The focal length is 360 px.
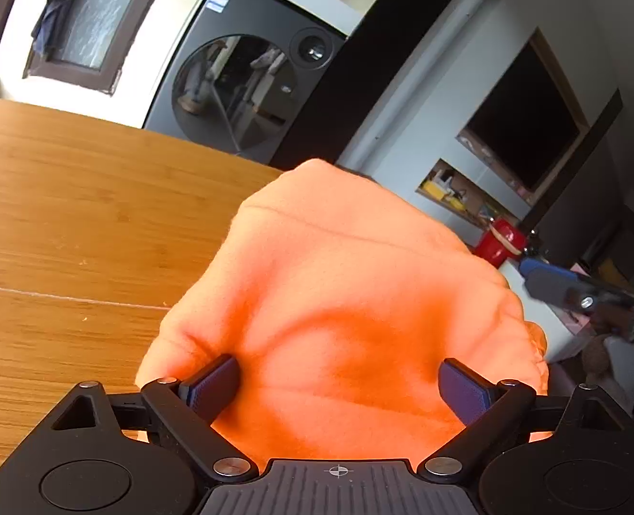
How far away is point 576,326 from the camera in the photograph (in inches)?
66.49

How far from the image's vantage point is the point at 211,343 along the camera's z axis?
0.124 m

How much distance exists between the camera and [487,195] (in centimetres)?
315.2

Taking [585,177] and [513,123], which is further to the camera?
[585,177]

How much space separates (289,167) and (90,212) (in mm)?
1549

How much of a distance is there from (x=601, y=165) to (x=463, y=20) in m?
3.297

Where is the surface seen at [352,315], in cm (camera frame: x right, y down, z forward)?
(1.3, 2.1, 13.0)

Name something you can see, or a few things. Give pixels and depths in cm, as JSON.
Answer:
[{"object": "orange garment", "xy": [336, 295], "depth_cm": 13.1}, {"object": "wooden table", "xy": [63, 228], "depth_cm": 19.4}]

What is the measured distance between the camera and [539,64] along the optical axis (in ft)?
7.286

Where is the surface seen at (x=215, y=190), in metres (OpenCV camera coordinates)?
(-0.101, -0.067, 0.342)

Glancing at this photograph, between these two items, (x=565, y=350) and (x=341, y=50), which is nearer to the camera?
(x=341, y=50)

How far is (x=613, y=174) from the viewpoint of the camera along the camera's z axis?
371.0 cm

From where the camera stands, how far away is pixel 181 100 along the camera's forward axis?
4.226 feet

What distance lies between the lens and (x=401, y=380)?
0.131 metres

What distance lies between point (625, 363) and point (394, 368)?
186mm

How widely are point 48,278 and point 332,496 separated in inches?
7.61

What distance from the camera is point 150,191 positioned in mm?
282

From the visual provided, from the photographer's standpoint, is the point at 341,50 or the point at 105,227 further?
the point at 341,50
